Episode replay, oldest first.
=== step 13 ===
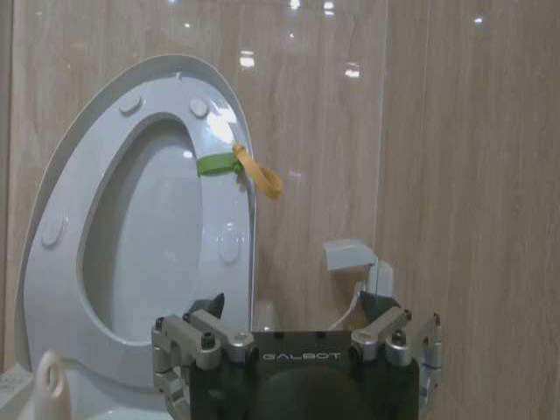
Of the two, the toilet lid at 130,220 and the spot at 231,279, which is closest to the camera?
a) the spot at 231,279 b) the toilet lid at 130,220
a) the spot at 231,279
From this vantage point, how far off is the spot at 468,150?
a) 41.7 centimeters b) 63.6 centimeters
a) 41.7 centimeters
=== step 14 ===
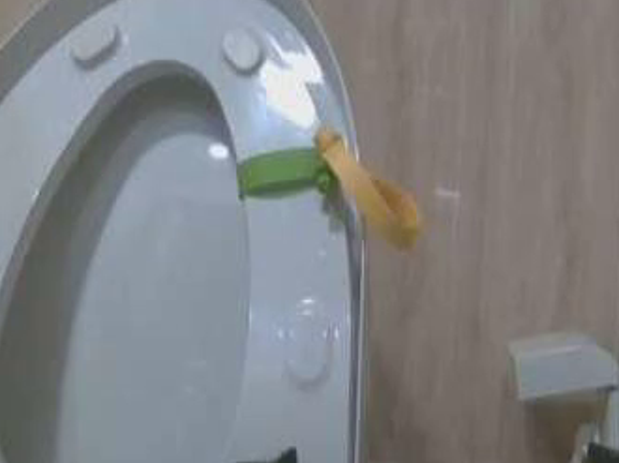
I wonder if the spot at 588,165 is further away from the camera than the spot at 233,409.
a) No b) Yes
b) Yes
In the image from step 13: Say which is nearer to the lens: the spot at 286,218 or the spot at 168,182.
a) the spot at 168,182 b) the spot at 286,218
a) the spot at 168,182
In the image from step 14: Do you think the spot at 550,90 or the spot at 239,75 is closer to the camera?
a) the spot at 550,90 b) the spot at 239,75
b) the spot at 239,75
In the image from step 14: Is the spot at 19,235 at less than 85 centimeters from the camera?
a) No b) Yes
b) Yes
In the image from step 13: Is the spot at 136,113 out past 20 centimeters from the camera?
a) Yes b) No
a) Yes
